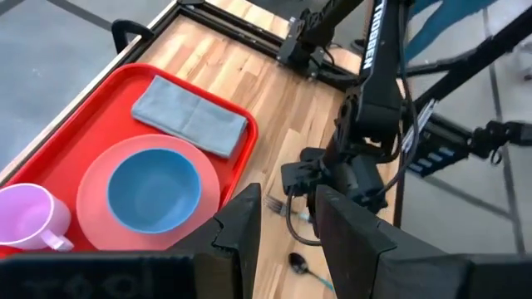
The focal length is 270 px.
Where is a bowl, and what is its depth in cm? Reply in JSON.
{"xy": [154, 186], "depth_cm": 50.9}
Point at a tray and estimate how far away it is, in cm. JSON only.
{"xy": [100, 124], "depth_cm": 55.5}
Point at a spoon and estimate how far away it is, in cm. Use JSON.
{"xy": [296, 260], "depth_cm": 53.4}
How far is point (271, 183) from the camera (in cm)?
60.7
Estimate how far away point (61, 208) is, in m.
0.42
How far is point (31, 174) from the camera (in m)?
0.47
